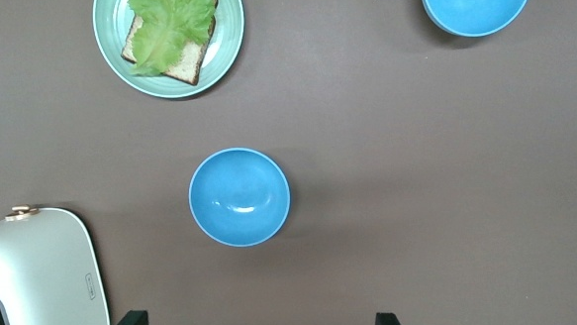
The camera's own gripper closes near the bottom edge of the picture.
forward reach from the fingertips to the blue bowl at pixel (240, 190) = 0.388 metres
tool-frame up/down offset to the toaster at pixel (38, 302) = down 0.108 metres
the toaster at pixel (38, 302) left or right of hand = left
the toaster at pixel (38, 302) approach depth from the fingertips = 0.265 metres
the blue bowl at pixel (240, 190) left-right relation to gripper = left
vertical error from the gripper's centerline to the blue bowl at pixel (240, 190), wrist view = up 0.007 metres
